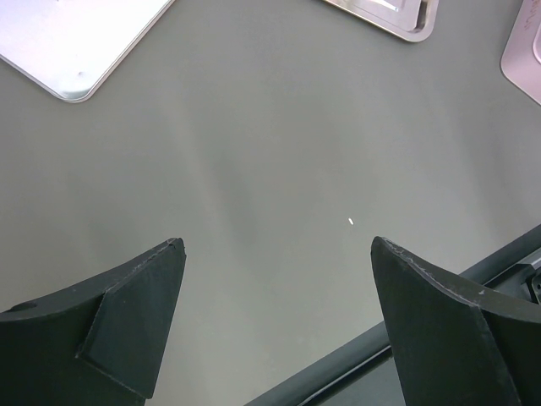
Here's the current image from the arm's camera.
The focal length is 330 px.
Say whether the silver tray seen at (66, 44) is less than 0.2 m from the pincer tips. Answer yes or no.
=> no
